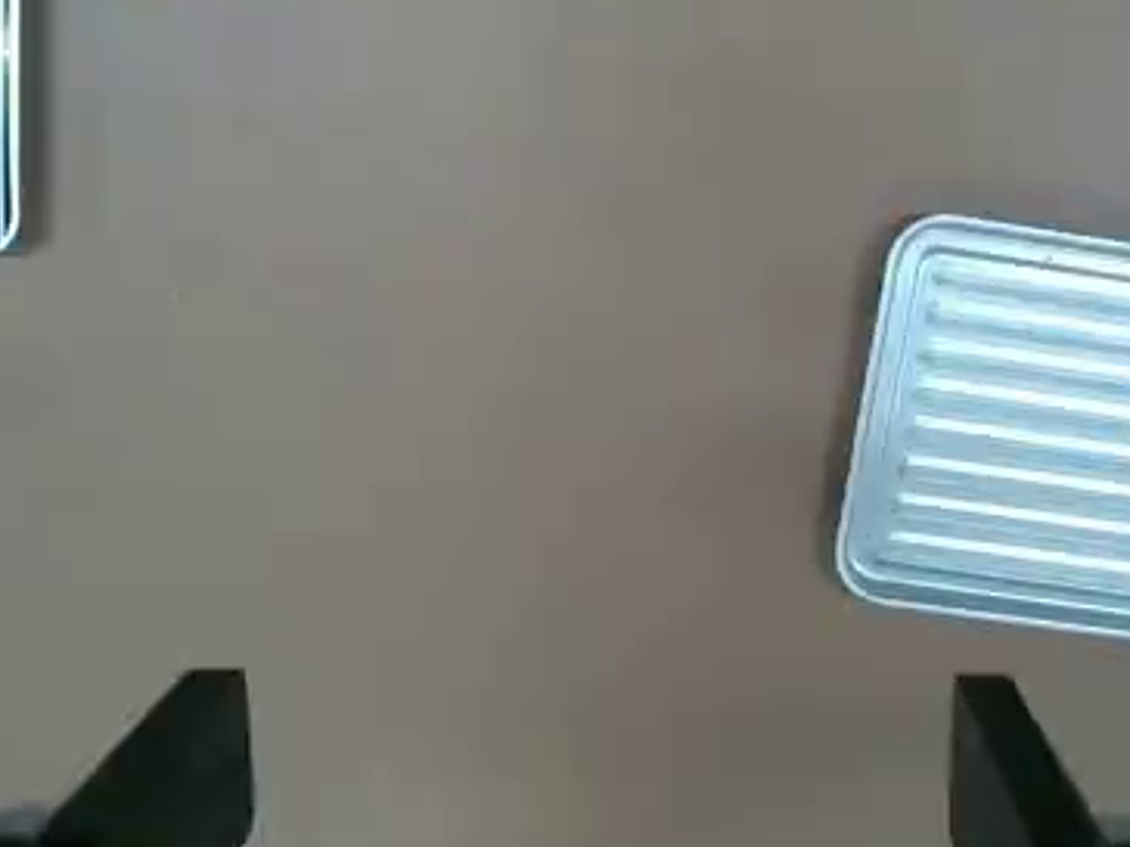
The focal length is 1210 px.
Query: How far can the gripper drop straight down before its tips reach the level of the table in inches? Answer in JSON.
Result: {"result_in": 17.4}
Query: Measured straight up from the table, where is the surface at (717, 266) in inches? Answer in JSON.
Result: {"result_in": 0.0}
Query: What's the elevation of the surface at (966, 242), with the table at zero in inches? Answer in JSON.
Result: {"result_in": 0.6}
